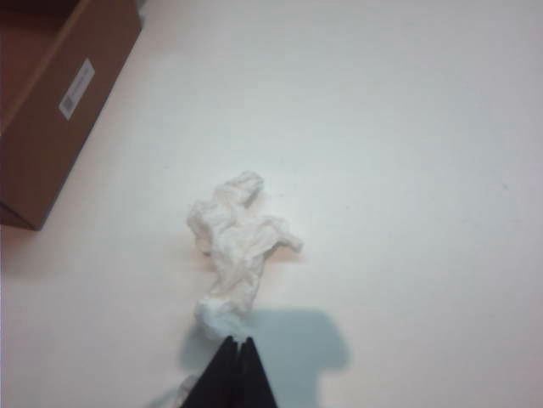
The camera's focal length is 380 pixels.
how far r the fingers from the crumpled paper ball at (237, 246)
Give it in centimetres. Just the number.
11.0
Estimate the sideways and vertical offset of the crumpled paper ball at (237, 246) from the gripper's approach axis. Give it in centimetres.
left 1.4; down 4.5
